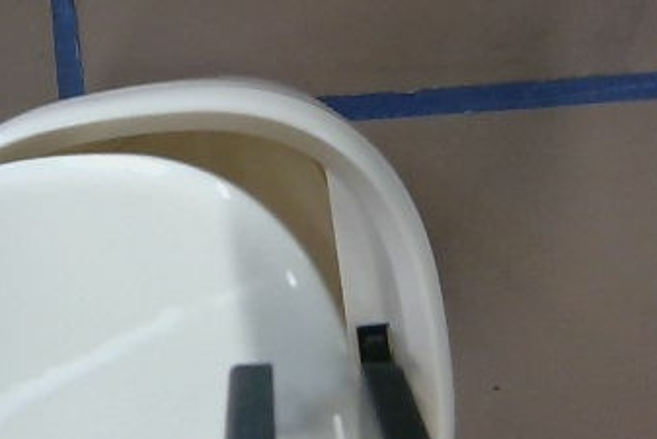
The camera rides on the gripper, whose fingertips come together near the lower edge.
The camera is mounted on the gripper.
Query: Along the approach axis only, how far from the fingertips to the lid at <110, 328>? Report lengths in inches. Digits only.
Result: 1.6
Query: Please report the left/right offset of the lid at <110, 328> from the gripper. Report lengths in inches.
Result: left: 1.7
